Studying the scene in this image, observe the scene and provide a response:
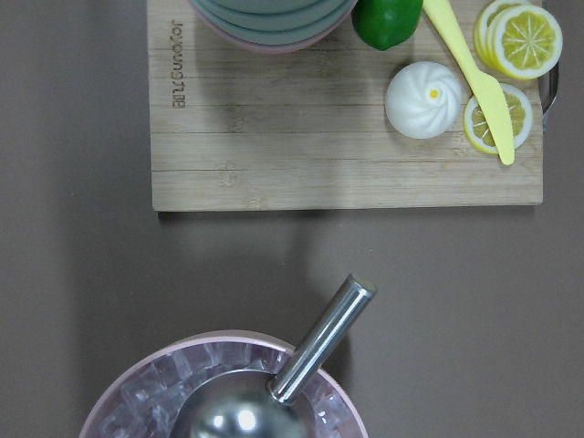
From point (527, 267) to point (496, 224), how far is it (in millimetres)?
49

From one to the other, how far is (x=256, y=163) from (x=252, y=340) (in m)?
0.145

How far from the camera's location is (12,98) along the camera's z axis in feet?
1.153

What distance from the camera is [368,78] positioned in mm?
350

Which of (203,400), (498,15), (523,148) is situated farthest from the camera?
(523,148)

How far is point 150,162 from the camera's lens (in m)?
0.358

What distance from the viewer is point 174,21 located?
13.44 inches

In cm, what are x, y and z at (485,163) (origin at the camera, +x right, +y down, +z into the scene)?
(16.3, -4.6, 35.7)

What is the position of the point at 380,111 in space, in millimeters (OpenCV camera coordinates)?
(72, -88, 351)

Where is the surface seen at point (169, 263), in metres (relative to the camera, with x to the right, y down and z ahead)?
(-0.106, 0.039, 0.363)

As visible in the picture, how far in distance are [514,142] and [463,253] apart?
0.102 m

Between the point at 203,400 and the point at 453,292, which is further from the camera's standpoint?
the point at 453,292

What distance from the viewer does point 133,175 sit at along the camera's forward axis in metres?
0.358

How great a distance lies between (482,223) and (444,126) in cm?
10.1

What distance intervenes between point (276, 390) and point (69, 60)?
31.0 centimetres

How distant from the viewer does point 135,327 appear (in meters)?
0.364

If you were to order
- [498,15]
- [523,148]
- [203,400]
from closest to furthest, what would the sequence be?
[203,400]
[498,15]
[523,148]

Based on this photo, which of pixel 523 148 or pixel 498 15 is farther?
pixel 523 148

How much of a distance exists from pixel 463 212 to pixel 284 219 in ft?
0.517

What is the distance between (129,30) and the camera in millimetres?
353

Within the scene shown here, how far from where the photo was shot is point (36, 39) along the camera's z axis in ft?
1.150

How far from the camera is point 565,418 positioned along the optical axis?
1.257 ft

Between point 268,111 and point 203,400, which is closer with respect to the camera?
point 203,400
